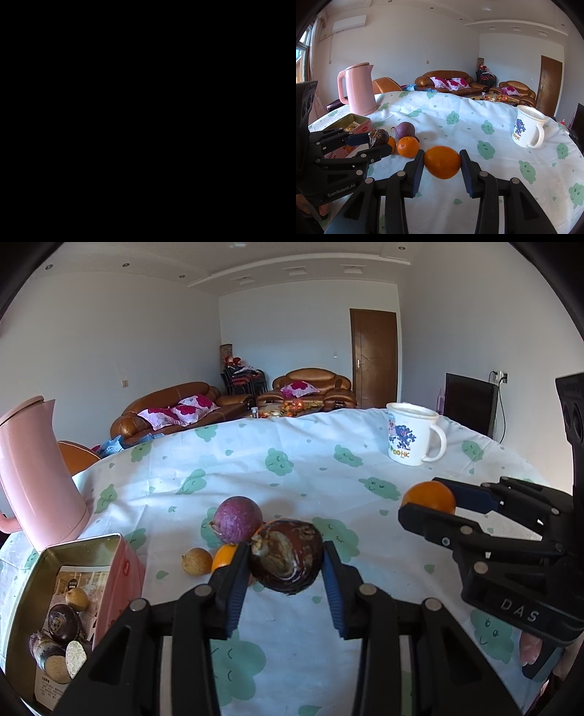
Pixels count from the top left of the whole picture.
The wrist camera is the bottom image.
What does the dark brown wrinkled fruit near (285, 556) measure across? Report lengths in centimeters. About 3.5 centimeters
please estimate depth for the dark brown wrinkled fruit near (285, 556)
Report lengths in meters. About 0.101 meters
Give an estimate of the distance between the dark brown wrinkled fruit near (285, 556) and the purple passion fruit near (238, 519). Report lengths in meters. About 0.102 meters
